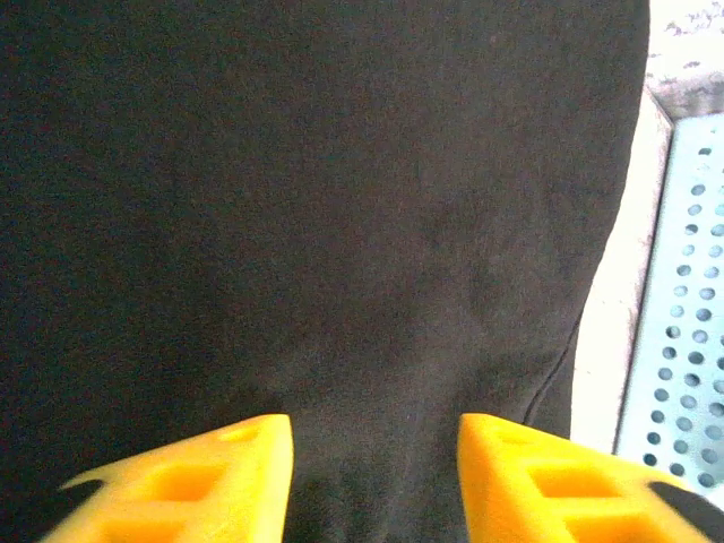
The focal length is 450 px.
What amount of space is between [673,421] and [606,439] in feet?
0.14

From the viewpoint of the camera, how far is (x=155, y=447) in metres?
0.09

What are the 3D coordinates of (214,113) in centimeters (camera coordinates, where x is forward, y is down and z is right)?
(8.6, -3.1, -3.0)

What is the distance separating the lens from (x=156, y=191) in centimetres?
8.1

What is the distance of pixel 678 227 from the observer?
313 mm

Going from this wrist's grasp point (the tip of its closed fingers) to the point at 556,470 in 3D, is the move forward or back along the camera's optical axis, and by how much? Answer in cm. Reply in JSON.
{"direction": "back", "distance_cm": 2.3}

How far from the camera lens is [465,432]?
8.5cm

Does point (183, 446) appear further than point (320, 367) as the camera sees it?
No

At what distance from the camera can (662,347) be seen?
0.30 m

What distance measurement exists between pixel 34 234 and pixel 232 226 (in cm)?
3.4

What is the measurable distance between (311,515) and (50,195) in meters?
0.10

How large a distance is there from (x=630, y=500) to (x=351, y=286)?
0.247ft

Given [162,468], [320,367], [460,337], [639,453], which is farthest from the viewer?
[639,453]

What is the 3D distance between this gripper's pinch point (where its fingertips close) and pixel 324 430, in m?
0.03

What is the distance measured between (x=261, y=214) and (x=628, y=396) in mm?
305

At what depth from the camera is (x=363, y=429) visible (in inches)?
4.80

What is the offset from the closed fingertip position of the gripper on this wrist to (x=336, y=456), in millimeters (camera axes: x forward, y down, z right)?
(25, 14, -10)

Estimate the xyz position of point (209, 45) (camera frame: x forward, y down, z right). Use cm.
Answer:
(8.4, -4.3, -3.0)

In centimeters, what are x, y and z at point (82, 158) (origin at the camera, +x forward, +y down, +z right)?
(7.3, -1.9, -4.7)

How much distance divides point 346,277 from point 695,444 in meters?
0.29

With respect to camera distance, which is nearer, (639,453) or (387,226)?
(387,226)

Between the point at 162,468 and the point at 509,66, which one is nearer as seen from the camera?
the point at 162,468

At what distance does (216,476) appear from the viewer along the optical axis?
7.0cm

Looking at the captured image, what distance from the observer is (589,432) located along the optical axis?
263 mm

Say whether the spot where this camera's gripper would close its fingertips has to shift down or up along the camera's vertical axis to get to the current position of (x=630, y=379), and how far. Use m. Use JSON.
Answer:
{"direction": "down", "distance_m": 0.039}

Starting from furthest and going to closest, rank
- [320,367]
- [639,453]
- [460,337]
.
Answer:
[639,453]
[460,337]
[320,367]

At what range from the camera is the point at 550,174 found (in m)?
0.18
